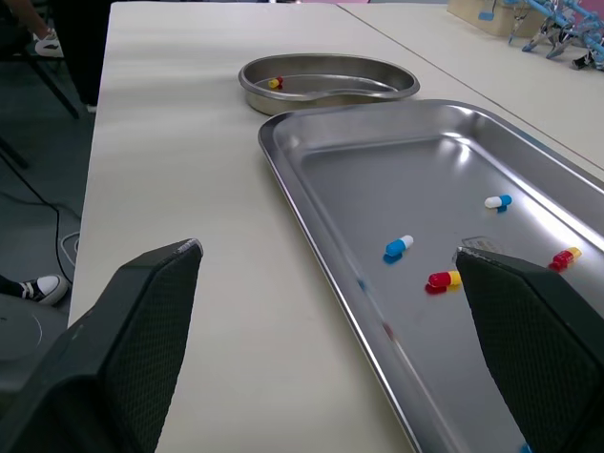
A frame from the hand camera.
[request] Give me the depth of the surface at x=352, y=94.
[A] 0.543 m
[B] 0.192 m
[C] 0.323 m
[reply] [C] 0.323 m
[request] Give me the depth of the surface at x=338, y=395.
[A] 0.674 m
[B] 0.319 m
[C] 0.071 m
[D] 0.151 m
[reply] [D] 0.151 m
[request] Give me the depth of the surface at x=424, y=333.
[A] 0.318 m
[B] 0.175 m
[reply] [B] 0.175 m
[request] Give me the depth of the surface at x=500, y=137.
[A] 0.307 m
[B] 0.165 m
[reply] [A] 0.307 m
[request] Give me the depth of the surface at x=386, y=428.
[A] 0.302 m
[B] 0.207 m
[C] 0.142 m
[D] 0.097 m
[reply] [C] 0.142 m
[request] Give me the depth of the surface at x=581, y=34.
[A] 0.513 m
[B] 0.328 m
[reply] [A] 0.513 m
